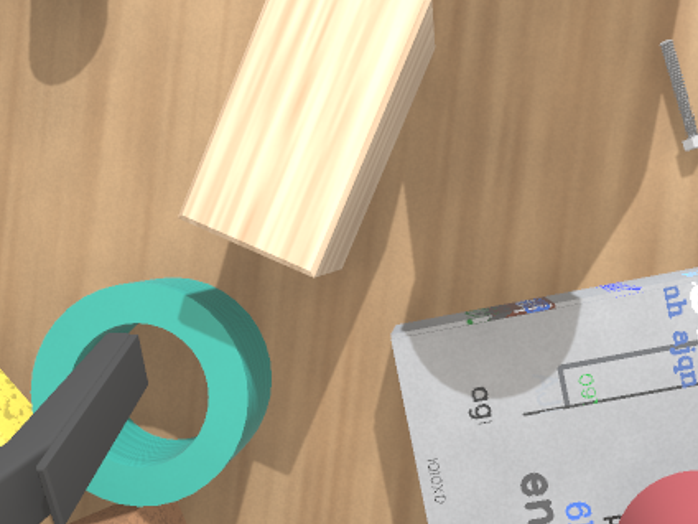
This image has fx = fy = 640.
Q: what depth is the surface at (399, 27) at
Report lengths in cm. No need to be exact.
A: 12 centimetres
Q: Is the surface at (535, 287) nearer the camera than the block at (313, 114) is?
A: nope
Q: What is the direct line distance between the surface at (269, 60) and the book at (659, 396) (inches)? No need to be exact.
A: 4 inches
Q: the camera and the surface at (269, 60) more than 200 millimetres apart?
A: nope
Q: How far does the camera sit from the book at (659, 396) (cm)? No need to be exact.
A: 13 centimetres
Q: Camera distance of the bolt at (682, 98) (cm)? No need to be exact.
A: 14 centimetres
